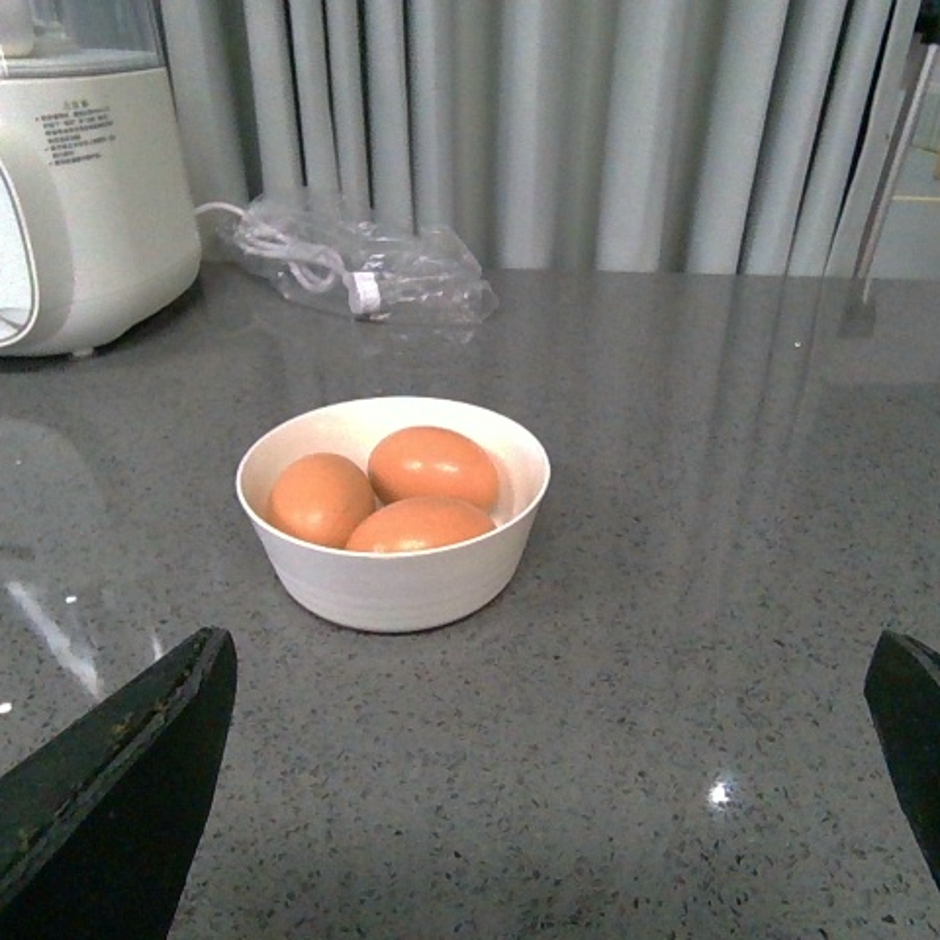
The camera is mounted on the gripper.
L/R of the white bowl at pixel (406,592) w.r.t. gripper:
left
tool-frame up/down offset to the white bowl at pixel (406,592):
down by 9.3 centimetres
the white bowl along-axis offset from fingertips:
13.0 centimetres
